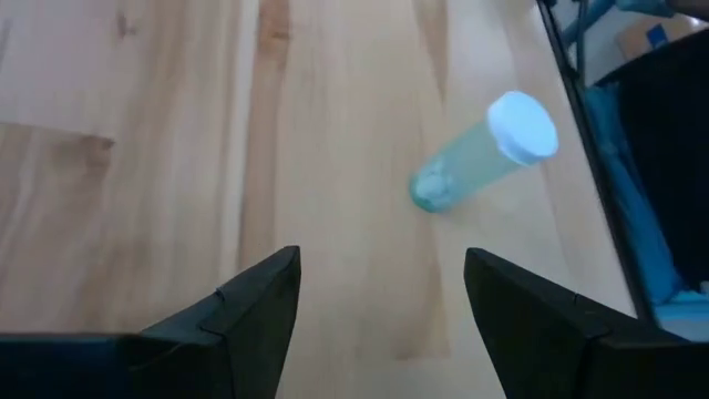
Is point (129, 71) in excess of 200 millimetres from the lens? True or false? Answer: False.
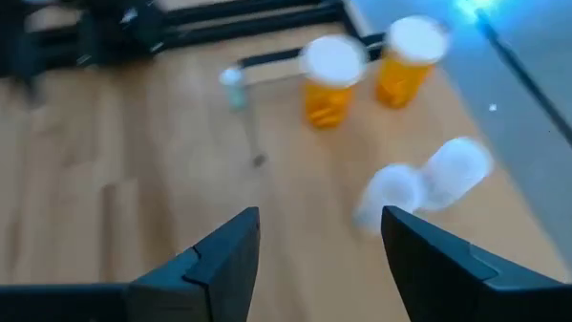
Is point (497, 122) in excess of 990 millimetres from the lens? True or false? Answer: True.
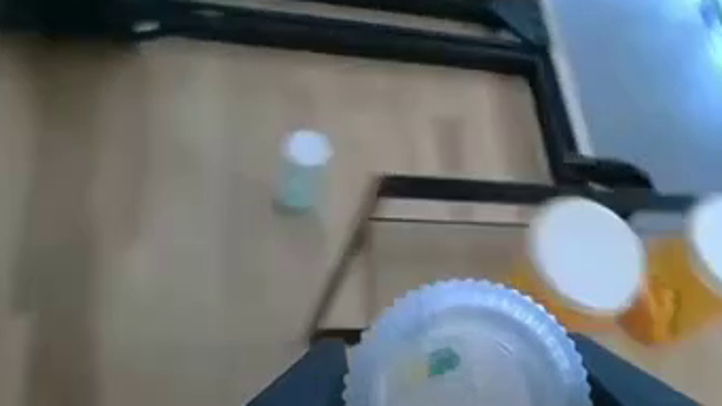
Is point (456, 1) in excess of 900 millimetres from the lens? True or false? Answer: False.
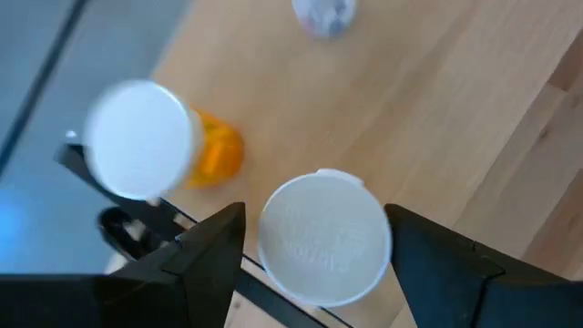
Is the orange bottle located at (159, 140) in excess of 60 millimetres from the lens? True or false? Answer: True.
